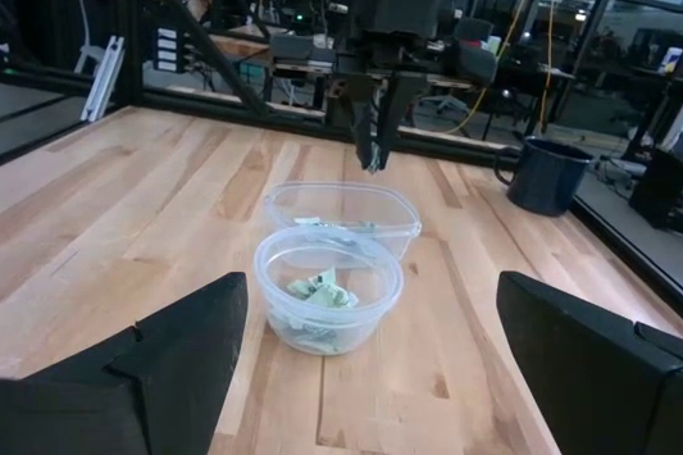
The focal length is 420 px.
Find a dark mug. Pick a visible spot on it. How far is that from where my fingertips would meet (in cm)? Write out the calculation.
Where the fingertips would meet: pixel (384, 295), depth ≈ 10.9 cm
Dark mug: pixel (552, 165), depth ≈ 56.7 cm
Forward = object depth - fingertip depth = 56.7 - 10.9 = 45.8 cm
Right of the fingertips ≈ 27.6 cm
Down from the fingertips ≈ -9.8 cm
Straight-line distance = √(forward² + right² + down²) = √(45.8² + 27.6² + (-9.8)²) = 54.4 cm
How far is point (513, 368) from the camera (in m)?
0.314
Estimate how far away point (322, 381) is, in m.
0.273
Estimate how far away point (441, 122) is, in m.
3.451
